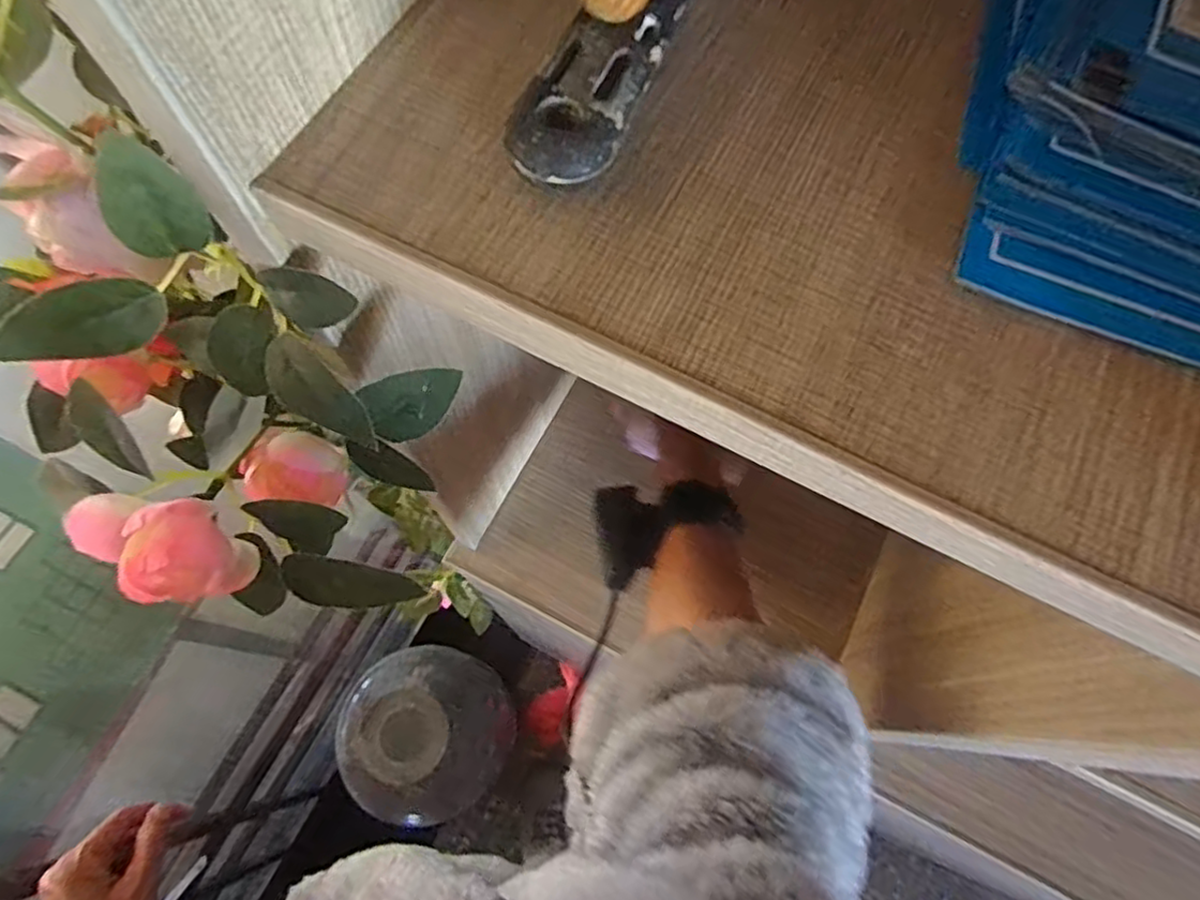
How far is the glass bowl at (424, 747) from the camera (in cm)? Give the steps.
Edges: (424, 644), (424, 829)
True size ≈ 27.3 cm
Size in pixels = 829 - 644 = 185 px
Focal length ≈ 680 px
Depth = focal length × true size / size in pixels = 680 × 27.3 / 185 = 100.3 cm
